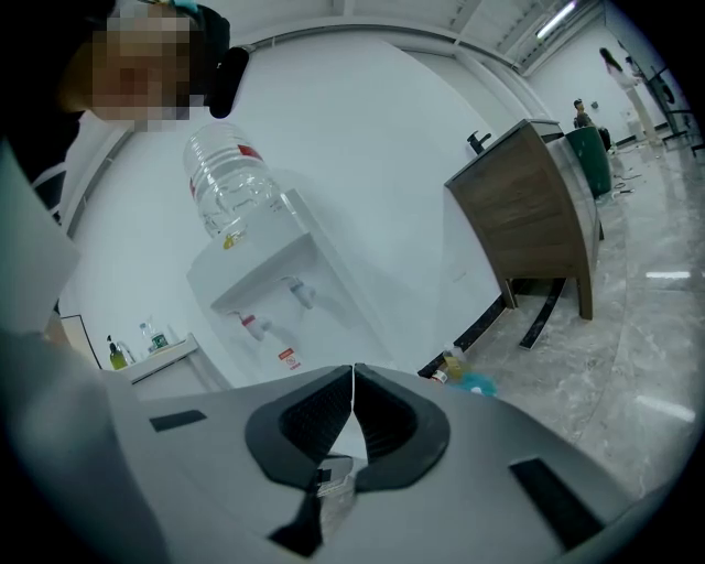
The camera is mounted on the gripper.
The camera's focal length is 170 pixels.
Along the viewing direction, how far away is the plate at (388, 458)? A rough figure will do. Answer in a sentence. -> I don't see a plate.
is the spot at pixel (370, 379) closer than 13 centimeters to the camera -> Yes.
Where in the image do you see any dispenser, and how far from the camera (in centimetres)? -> (263, 292), 30 centimeters
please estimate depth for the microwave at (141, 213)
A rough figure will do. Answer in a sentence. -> This image doesn't seem to have a microwave in it.
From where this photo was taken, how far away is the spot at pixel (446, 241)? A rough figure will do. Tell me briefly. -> 67 centimeters or so.
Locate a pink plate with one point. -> This image doesn't seem to have a pink plate in it.
